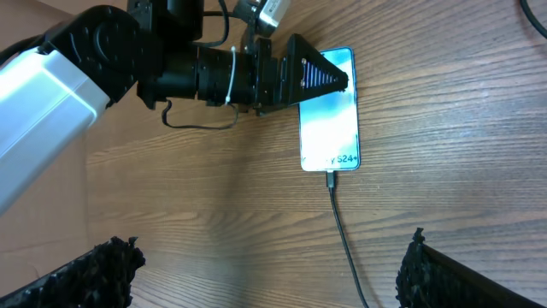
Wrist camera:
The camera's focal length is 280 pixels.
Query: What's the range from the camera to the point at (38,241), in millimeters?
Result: Approximately 685 mm.
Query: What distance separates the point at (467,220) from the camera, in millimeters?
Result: It's roughly 292 mm from the lens.
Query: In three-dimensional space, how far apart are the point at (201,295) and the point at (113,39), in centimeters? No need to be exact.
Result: I'd say 47 cm.
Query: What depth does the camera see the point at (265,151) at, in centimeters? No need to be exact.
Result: About 44 cm.
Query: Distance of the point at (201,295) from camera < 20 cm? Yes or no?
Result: No.
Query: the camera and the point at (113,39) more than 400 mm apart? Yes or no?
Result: No.
